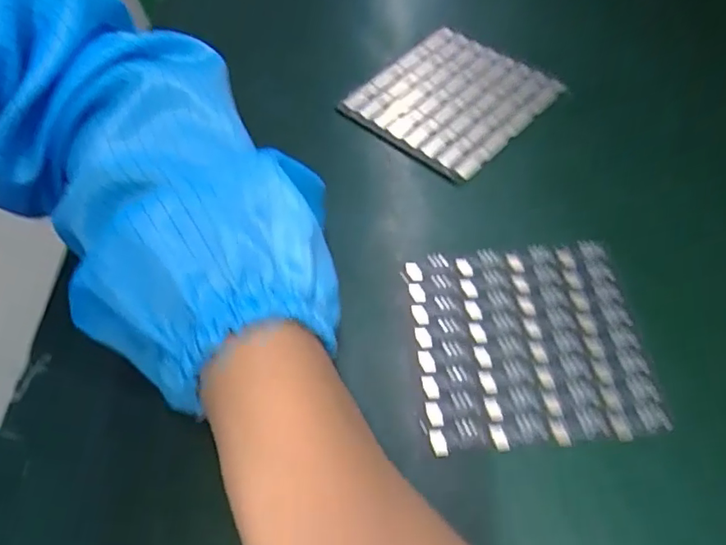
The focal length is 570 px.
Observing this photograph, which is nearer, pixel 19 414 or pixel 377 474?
pixel 377 474

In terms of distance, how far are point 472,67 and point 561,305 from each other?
167 mm

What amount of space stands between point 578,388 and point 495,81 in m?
0.193

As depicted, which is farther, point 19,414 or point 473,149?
point 473,149

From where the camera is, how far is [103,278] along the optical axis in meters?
0.186

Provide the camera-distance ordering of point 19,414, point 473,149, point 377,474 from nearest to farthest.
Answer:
point 377,474
point 19,414
point 473,149

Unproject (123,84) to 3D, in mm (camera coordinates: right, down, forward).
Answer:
(-97, -76, 232)

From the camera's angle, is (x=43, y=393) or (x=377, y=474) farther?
(x=43, y=393)

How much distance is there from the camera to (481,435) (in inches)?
9.39

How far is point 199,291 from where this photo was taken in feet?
0.583

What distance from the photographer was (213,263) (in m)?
0.182

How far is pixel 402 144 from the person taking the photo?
32.8 centimetres

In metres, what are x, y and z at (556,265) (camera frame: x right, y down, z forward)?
(0.094, -0.003, 0.278)

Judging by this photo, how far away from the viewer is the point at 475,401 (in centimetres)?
24.6

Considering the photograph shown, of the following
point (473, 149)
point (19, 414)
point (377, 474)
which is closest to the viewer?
point (377, 474)

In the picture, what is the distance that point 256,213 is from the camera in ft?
0.643

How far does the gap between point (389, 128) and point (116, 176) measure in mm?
174

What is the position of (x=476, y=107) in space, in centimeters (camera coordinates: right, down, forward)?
(6.7, -9.7, 33.7)

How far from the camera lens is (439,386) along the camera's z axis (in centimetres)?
24.9

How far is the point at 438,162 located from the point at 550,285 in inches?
3.66

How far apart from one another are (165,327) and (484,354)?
0.457 feet

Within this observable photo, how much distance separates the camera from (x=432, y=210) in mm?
315

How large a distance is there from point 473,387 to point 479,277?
0.187 ft
